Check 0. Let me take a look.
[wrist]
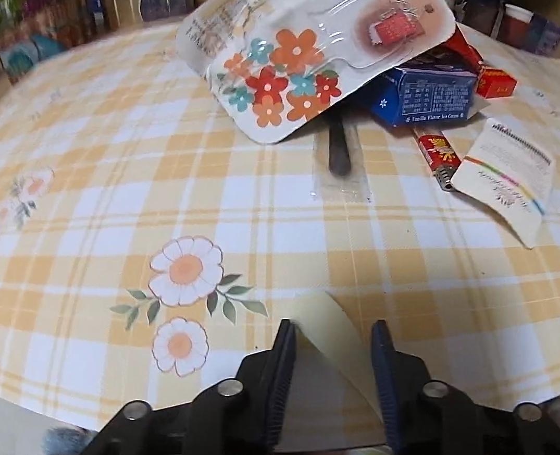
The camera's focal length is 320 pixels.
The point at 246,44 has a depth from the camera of 7.2 in.
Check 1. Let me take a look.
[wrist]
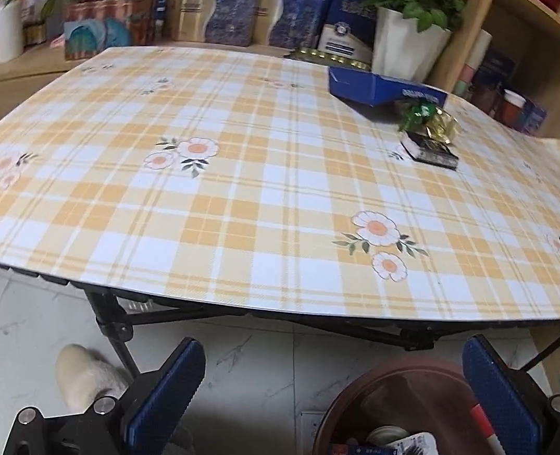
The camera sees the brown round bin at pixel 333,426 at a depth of 10.3 in.
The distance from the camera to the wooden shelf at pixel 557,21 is 16.4 in.
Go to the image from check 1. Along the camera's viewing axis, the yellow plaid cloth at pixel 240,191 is 9.7 in out.
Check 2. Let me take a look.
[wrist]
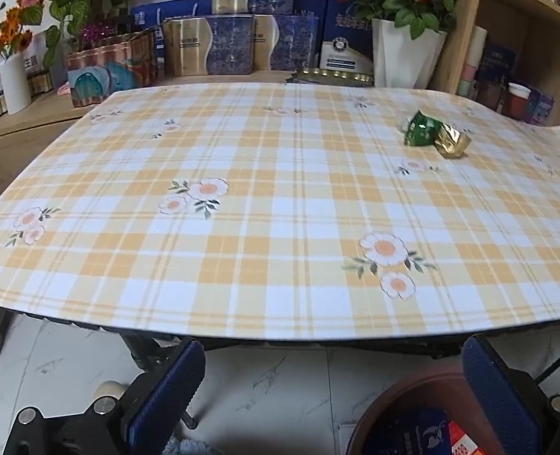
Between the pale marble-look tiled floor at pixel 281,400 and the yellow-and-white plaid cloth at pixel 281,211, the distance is 19.5 in.
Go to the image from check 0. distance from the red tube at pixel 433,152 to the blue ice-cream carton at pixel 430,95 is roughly 1.7 in
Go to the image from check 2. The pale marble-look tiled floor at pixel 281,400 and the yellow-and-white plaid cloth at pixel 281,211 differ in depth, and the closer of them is the yellow-and-white plaid cloth.
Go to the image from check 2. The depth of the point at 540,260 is 9.4 in.
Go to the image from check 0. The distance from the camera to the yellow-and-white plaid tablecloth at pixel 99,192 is 7.5 in.
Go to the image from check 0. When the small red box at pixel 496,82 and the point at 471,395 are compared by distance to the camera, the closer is the point at 471,395.
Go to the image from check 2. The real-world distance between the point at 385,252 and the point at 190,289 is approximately 5.9 in.
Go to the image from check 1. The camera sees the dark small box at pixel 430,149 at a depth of 13.3 in.
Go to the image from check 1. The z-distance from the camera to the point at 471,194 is 12.5 in.
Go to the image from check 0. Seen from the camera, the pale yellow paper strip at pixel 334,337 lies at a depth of 5.0 in.
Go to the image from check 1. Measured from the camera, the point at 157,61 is 18.4 in away.
